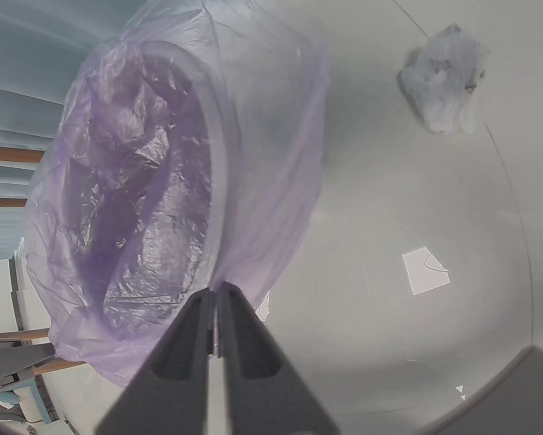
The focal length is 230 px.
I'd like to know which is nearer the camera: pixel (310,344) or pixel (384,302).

pixel (384,302)

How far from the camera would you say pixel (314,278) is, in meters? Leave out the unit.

0.327

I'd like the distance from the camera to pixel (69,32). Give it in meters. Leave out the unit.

0.247

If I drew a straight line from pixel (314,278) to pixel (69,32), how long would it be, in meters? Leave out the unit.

0.667

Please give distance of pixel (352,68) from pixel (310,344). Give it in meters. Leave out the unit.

0.401

